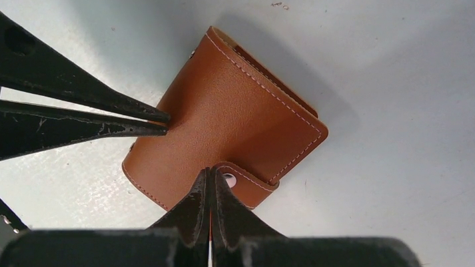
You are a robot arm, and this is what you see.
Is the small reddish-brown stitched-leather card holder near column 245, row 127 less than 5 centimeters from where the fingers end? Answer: Yes
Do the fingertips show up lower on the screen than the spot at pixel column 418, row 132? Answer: Yes
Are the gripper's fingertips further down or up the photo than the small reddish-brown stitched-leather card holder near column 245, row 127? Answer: Down
